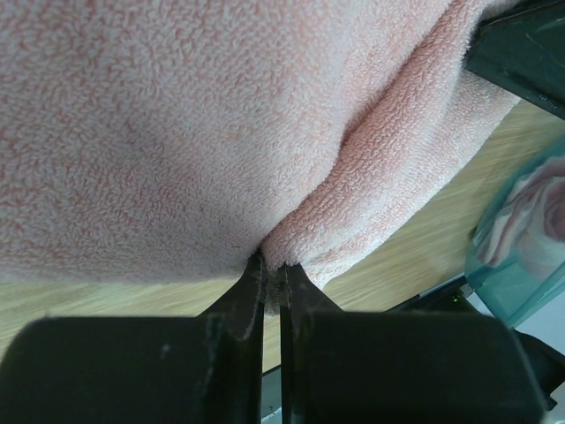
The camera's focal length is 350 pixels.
> From where the camera stands, is the point at (x=275, y=340) or the point at (x=225, y=157) closer?
the point at (x=225, y=157)
> How far back from the point at (x=139, y=14) is the point at (x=11, y=270) along the optical axis?
2.3 centimeters
> Estimate the distance between the camera and the point at (x=493, y=171).
26.1 centimeters
> the depth at the point at (x=459, y=378)?
3.1 centimeters
> How far does the point at (x=332, y=233) lie from the point of view of this shot?
12.2 centimeters
